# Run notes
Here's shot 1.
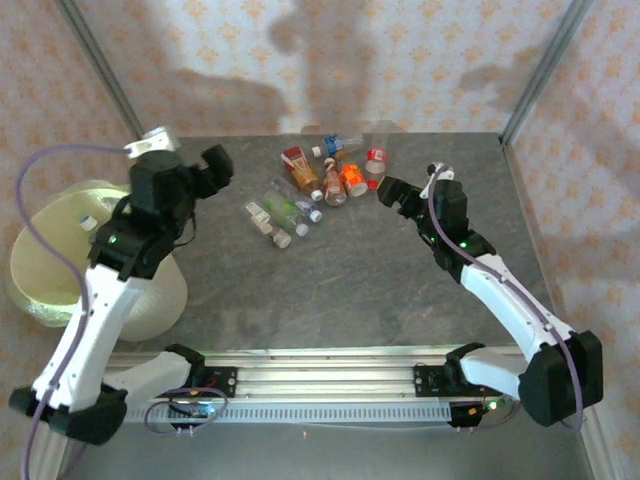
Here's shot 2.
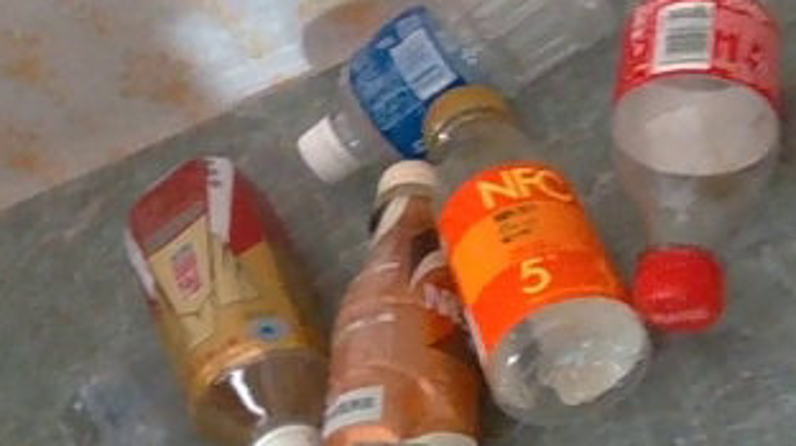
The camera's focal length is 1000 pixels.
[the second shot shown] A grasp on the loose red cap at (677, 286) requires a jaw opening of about 30 mm.
